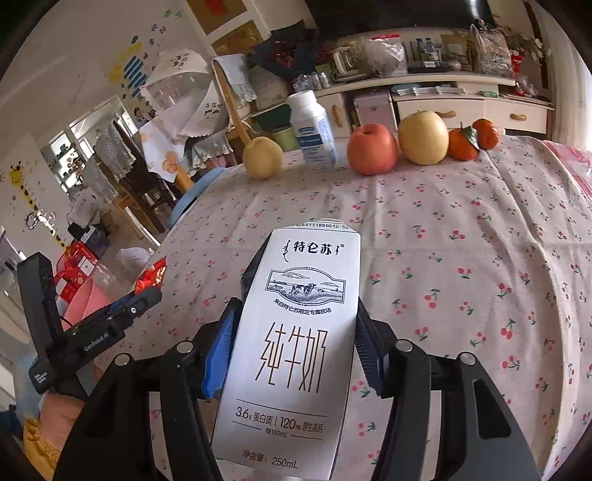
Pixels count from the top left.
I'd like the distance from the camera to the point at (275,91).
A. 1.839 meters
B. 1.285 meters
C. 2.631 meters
B
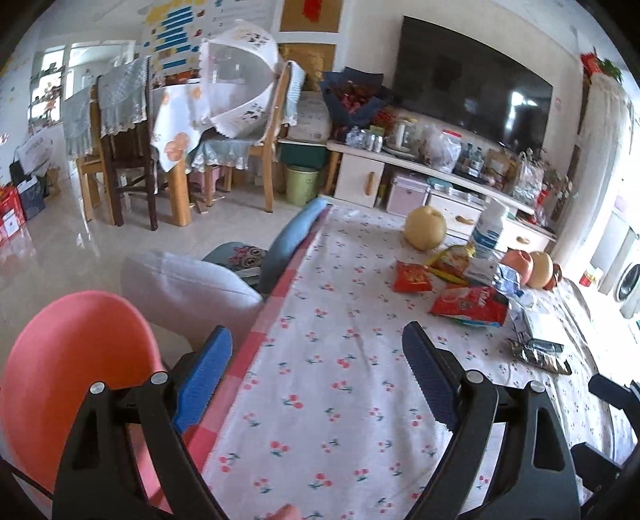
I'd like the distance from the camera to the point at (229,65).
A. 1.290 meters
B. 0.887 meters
B
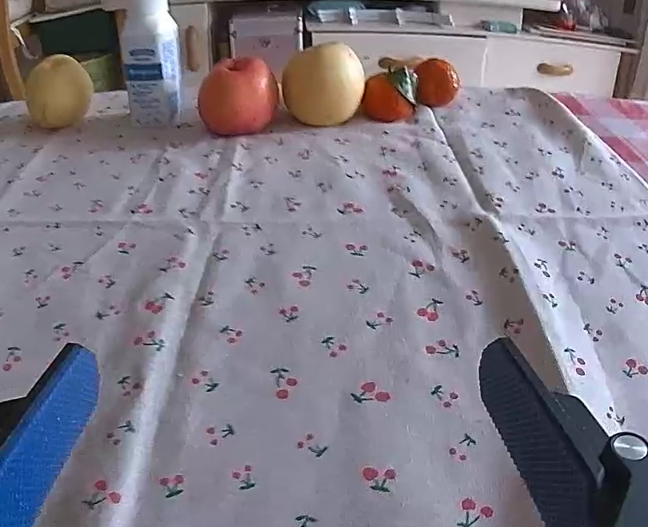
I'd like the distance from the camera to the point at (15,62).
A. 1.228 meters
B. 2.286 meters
A
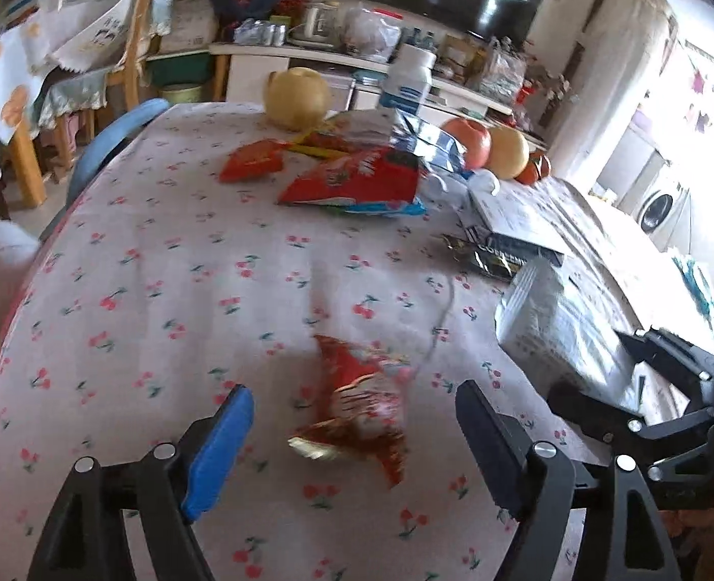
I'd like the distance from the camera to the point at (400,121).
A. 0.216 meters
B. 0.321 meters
A
